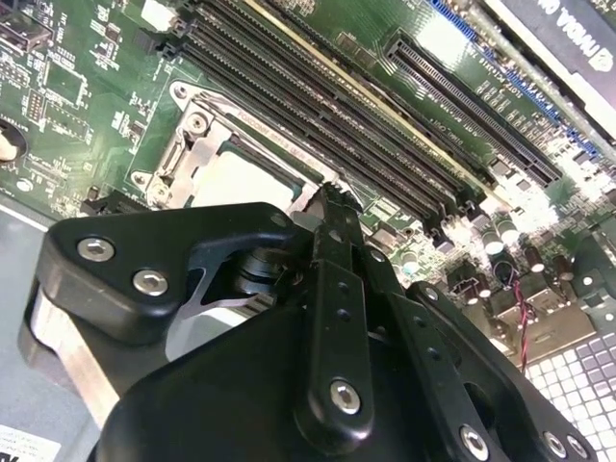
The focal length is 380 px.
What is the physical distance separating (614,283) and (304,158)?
15.2 centimetres

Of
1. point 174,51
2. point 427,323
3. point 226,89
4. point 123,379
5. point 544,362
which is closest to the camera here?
point 123,379

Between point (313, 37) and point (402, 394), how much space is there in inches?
4.91

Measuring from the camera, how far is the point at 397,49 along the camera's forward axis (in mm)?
133

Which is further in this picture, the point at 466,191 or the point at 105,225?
the point at 466,191

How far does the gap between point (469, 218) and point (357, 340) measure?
4.33 inches

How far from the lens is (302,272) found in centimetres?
10.7

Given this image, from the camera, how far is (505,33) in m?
0.076

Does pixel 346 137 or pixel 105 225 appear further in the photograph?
pixel 346 137

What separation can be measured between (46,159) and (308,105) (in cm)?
14.0

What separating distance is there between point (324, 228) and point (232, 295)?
0.117 feet

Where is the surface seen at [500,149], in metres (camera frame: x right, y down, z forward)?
(0.078, -0.032, 0.152)

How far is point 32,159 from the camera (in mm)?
195

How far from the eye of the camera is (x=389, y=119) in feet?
0.521

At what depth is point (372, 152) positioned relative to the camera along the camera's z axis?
166 mm

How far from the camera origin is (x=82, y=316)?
0.069 m

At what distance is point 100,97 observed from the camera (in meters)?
0.169

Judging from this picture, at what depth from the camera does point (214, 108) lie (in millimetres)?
163

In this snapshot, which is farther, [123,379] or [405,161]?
[405,161]

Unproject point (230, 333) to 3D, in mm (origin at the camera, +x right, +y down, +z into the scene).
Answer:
(-15, 20, 73)

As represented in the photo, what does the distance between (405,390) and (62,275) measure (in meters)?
0.068

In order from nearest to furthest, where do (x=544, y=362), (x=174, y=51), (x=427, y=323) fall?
(x=427, y=323) → (x=174, y=51) → (x=544, y=362)

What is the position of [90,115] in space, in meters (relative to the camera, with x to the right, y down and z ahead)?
(-0.099, -0.053, 0.175)
